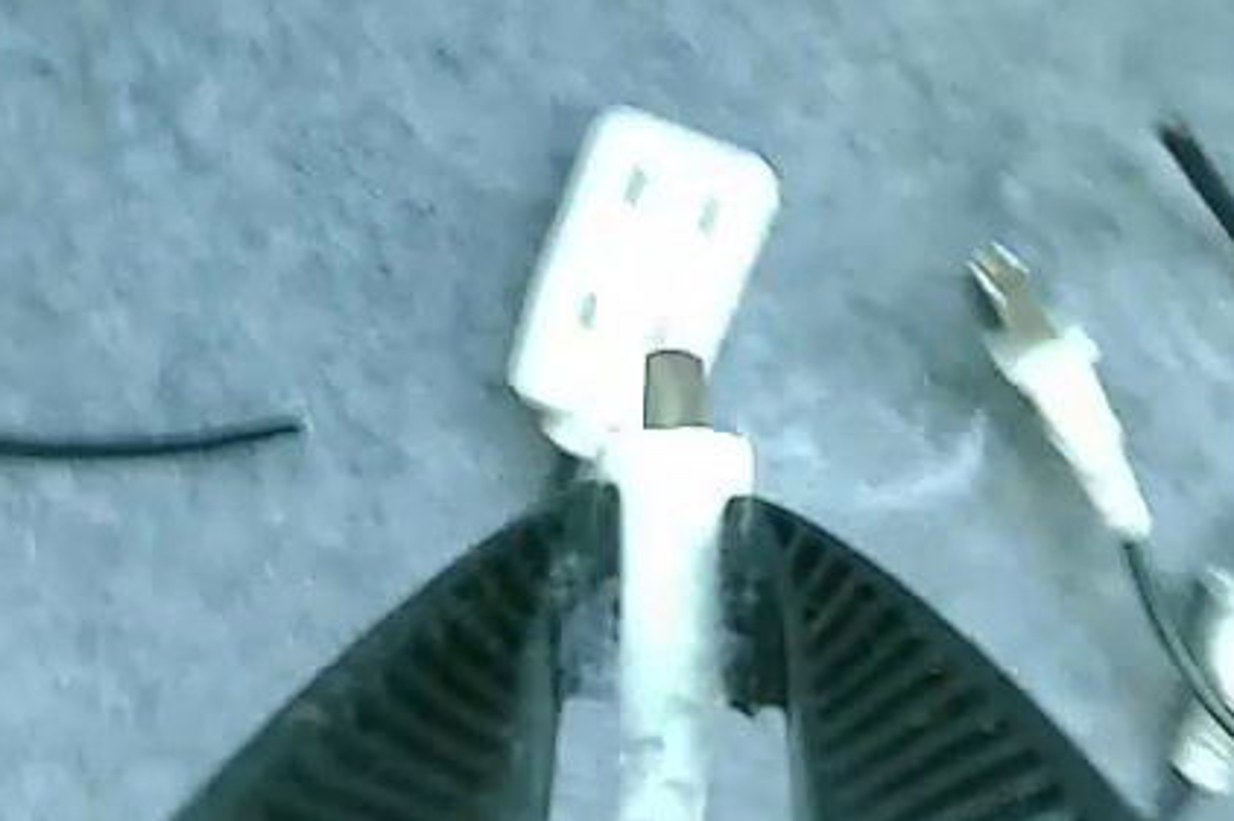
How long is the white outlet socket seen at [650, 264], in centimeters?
About 5.0 cm.
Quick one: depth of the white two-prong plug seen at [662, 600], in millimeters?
Roughly 125 mm from the viewpoint.
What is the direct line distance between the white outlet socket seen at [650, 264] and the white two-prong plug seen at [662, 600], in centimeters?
About 9.1 cm, straight-line.
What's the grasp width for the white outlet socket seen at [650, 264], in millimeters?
I'd say 32 mm.
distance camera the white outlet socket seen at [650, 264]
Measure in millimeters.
About 210 mm from the camera.
